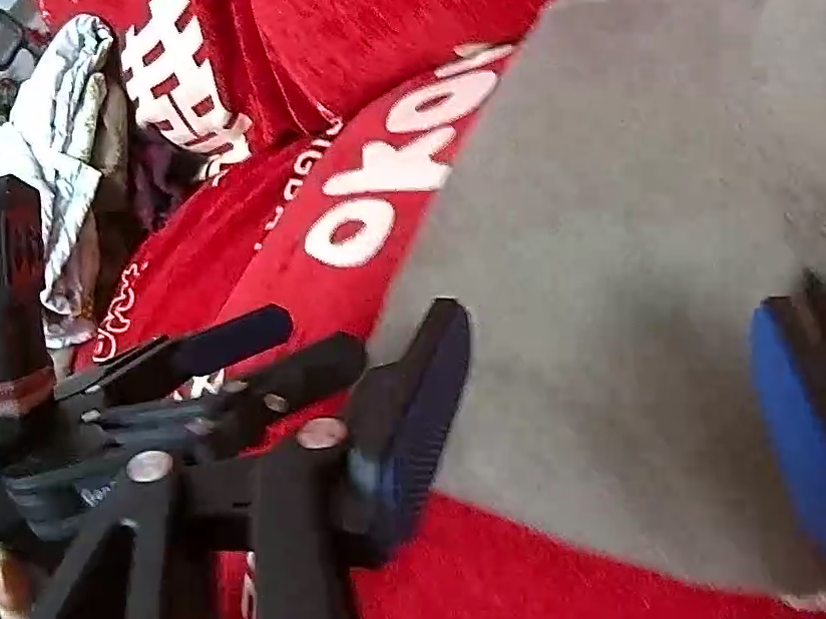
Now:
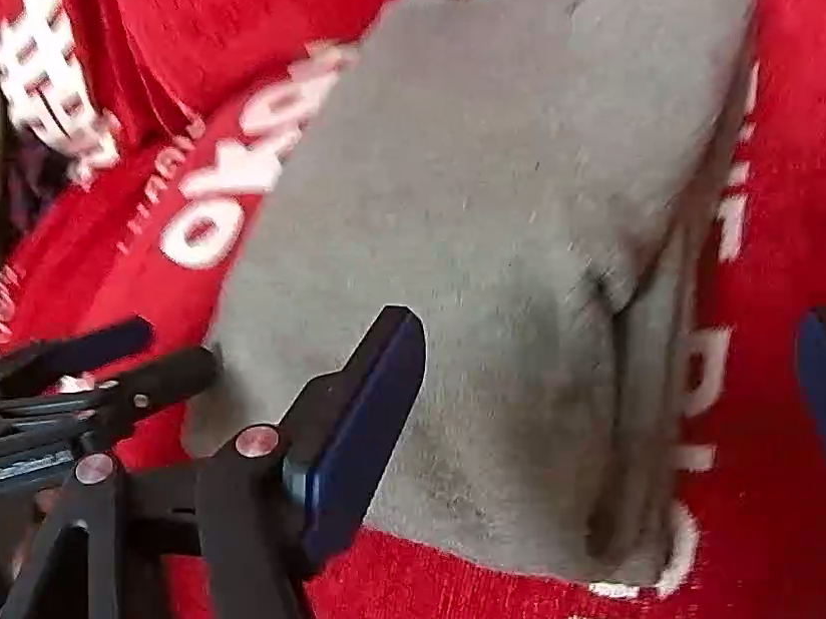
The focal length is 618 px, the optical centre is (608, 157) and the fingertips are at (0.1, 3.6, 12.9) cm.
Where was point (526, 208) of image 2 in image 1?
[728, 207]
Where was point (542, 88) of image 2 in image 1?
[732, 87]
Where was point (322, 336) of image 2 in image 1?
[509, 336]
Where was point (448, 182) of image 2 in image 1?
[638, 182]
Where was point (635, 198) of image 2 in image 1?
out of view
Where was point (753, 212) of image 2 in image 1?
out of view
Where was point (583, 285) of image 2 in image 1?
[798, 287]
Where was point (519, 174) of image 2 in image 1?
[717, 173]
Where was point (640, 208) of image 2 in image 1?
out of view
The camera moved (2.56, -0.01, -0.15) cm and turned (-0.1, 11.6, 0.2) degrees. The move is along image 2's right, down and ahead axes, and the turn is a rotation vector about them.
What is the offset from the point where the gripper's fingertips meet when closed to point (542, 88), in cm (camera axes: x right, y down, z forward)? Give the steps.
Same point in image 1: (732, 87)
Lens distortion: small
With the camera's turn undone = (732, 87) rotated by (0.1, -11.6, -0.2) degrees = (605, 87)
Parallax in x = 605 - 542 = 63 px
Pixels from centre = 605 - 608 = -3 px
Depth = (focal length * move right - pixels from centre * move ahead) / parallax = (618 * 2.56 - (-3) * (-0.15)) / 63 = (1582.08 - 0.45) / 63 = 1581.63 / 63 = 25.1 cm
Right of the camera = (x - centre x) * depth / focal length = (542 - 608) * 25.1 / 618 = -2.7 cm
Down from the camera = (y - centre y) * depth / focal length = (88 - 157) * 25.1 / 618 = -2.8 cm
Offset = (right, down, depth) - fingertips = (-2.7, -2.8, 25.1) - (0.1, 3.6, 12.9) = (-2.8, -6.4, 12.2) cm
Would the fingertips close on that exact spot? no
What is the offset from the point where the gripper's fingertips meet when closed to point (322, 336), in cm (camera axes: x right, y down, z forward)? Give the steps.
Same point in image 1: (509, 336)
Lens distortion: too large to triangulate
Depth by eye: about 18.5 cm
Right of the camera: about -9.6 cm
Down from the camera: about 6.0 cm
Offset = (right, down, depth) - fingertips = (-9.6, 6.0, 18.5) - (0.1, 3.6, 12.9) = (-9.7, 2.4, 5.6) cm
Would the fingertips close on that exact spot? no
